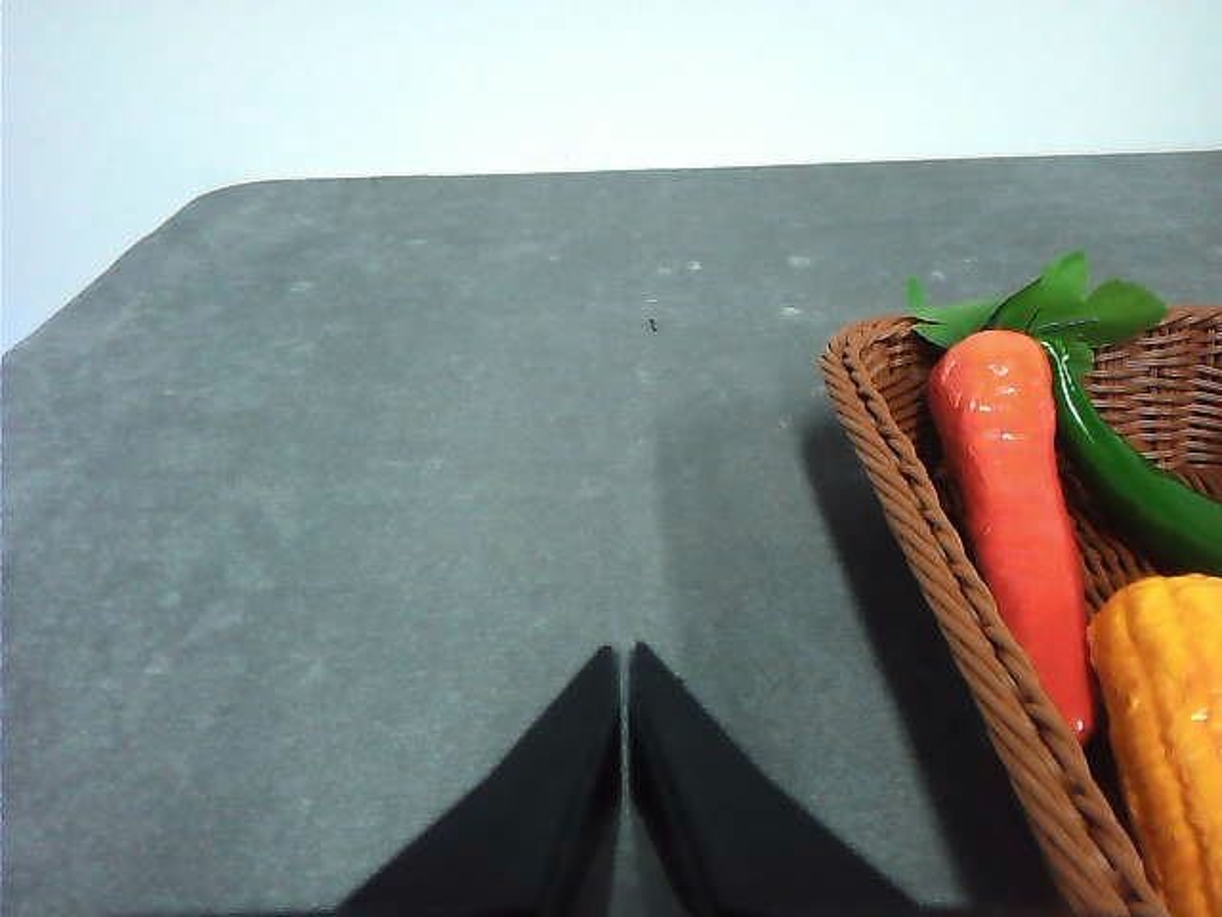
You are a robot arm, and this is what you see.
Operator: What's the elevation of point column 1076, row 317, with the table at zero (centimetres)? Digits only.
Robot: 7.1
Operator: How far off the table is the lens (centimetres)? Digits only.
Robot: 21.0
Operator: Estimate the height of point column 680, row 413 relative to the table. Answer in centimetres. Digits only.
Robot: 0.0
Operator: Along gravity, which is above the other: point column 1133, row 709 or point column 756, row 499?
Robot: point column 1133, row 709
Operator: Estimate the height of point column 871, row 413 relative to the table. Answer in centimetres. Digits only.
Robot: 6.4
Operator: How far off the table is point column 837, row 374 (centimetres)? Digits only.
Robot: 6.4
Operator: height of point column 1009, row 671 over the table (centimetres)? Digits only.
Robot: 6.3
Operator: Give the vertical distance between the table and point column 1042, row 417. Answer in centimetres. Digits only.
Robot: 5.7
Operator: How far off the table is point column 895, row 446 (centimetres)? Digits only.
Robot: 6.5
